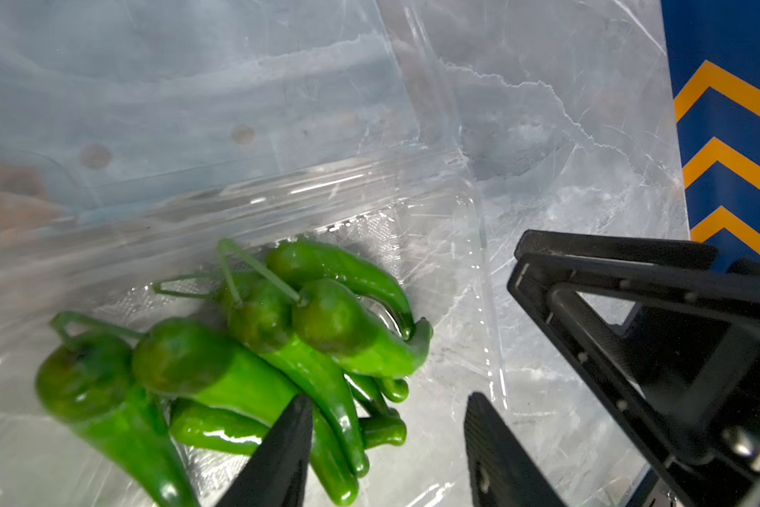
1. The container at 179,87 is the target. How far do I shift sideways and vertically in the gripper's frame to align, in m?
0.088 m to the left, 0.072 m up
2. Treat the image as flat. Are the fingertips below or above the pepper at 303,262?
Below
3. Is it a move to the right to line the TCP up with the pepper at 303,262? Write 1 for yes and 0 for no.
0
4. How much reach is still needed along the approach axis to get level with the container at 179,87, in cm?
Roughly 8.6 cm
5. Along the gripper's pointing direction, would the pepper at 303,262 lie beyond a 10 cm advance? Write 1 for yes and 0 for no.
0
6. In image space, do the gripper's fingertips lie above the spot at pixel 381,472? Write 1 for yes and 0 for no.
1
